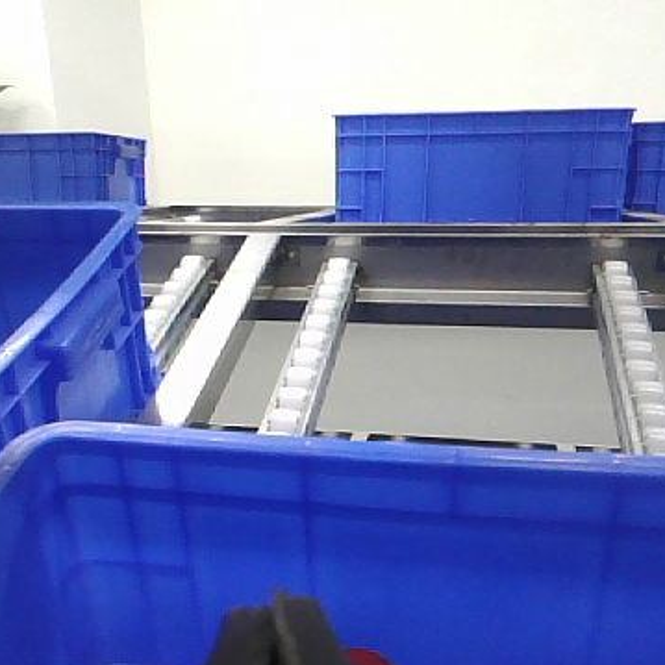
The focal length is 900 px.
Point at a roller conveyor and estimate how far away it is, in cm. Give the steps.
Location: (306, 343)
Edges: (295, 336), (338, 353)
Size in the image = √((338 − 295)² + (353 − 336)²) = 46 px
Physical size ≈ 4.4 cm
Depth = focal length × physical size / size in the image = 900 × 4.4 / 46 = 86.1 cm
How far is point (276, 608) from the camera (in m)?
0.111
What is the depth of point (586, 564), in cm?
40.9
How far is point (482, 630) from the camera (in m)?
0.443
